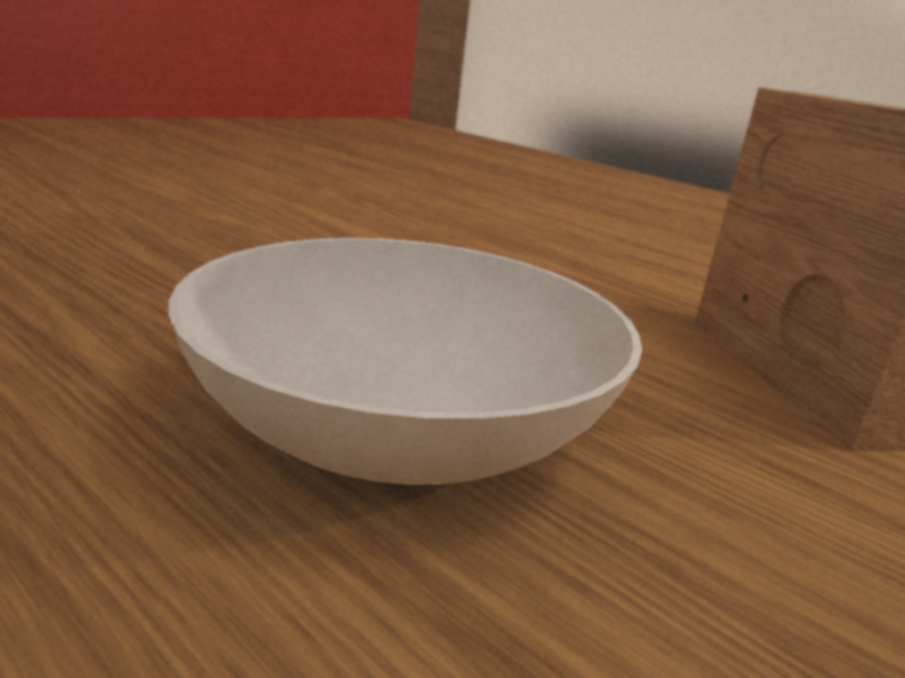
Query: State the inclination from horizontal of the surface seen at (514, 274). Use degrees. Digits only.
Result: 75
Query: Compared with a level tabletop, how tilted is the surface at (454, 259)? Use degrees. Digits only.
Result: 75
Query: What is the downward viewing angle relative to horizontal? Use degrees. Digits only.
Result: 23
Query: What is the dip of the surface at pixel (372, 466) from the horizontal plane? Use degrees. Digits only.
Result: 53
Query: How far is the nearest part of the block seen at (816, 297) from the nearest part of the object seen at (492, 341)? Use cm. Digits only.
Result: 10.9
